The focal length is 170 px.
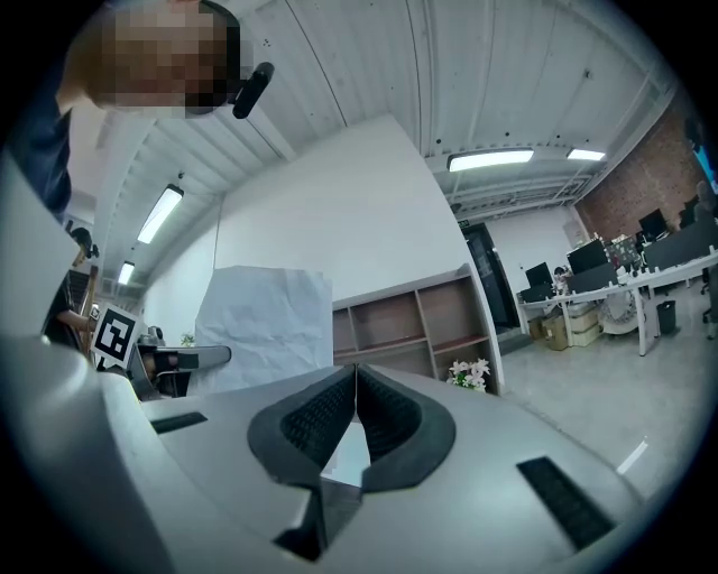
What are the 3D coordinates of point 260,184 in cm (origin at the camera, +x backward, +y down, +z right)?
(-136.5, -96.1, -95.2)

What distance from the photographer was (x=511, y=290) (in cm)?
291.8

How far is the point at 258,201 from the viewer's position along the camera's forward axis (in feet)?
4.293

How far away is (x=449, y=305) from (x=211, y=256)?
2035 mm

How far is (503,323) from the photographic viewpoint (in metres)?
2.952

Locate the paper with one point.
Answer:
(264,325)

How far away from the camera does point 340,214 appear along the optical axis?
1035 mm

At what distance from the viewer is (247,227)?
4.173 ft

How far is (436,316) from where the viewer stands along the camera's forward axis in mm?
779

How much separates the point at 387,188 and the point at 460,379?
1.105 meters

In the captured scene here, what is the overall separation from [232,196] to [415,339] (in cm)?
216.8

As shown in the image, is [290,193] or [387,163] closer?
[387,163]

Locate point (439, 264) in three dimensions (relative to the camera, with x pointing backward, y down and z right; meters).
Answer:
(-0.824, -0.102, 0.411)

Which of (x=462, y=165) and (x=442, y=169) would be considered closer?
(x=462, y=165)

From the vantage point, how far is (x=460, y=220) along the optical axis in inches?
122.07

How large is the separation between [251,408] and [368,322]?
82.7 centimetres

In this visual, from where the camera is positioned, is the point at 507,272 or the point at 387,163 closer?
the point at 387,163

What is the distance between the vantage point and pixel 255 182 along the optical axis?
1.409 metres
